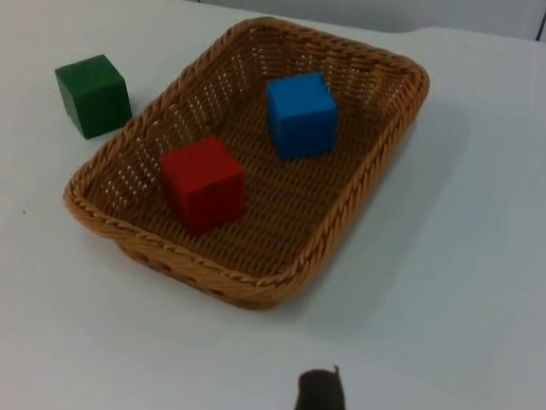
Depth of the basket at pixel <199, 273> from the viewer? Roughly 0.422 m.
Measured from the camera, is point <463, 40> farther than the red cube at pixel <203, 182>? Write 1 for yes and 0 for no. 1
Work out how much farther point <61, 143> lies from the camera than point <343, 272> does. Roughly 0.104 m.
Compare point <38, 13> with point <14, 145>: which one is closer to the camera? Point <14, 145>.
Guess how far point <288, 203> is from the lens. Roughly 0.533 m.
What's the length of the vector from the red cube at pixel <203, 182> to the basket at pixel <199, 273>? Roughly 0.082 m.
